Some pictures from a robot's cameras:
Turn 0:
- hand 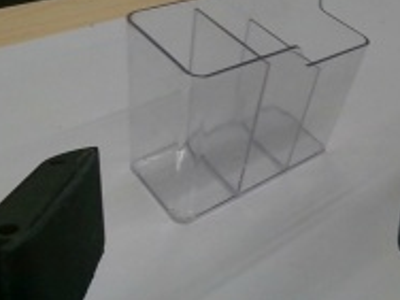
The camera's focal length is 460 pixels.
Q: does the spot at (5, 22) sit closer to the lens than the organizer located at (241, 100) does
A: no
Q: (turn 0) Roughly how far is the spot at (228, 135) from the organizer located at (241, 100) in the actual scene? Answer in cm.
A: Close to 2.1 centimetres.
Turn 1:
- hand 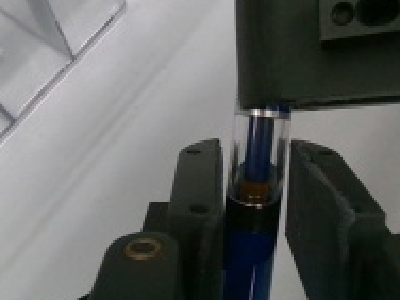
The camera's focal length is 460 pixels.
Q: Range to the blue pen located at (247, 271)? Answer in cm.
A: The depth is 9.4 centimetres.
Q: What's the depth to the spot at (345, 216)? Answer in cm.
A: Estimated at 7.8 centimetres.
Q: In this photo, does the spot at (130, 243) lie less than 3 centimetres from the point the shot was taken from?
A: no
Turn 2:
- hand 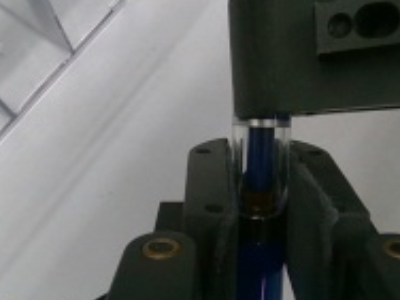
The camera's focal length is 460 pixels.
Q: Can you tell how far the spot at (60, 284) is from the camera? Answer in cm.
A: I'd say 19.3 centimetres.
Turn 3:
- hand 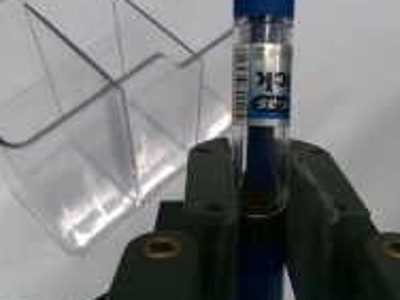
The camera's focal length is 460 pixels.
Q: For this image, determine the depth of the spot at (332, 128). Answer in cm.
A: I'd say 27.7 centimetres.
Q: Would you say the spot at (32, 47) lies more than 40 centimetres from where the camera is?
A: no
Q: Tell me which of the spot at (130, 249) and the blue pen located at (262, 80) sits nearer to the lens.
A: Going with the spot at (130, 249).
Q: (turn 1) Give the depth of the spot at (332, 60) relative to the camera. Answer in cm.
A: Looks like 7.5 centimetres.
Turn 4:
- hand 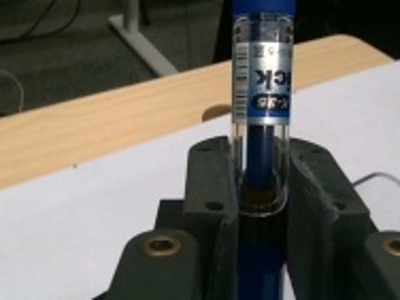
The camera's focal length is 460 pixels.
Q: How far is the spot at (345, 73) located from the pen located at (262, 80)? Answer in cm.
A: Best guess: 41.9 centimetres.
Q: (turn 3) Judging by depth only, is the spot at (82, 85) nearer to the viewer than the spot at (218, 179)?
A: no
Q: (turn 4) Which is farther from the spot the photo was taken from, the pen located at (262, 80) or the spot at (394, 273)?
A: The pen located at (262, 80) is the more distant one.
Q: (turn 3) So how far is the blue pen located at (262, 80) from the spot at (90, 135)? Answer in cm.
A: My estimate is 8.8 centimetres.
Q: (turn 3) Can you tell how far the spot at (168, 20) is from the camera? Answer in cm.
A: Estimated at 24.5 centimetres.
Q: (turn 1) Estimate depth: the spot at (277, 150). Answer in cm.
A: 9.2 centimetres, roughly.
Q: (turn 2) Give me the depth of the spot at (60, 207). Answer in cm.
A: I'd estimate 20.4 centimetres.
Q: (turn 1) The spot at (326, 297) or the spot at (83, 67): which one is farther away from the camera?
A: The spot at (83, 67) is further.
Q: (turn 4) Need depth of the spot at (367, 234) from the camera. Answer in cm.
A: 8.0 centimetres from the camera.
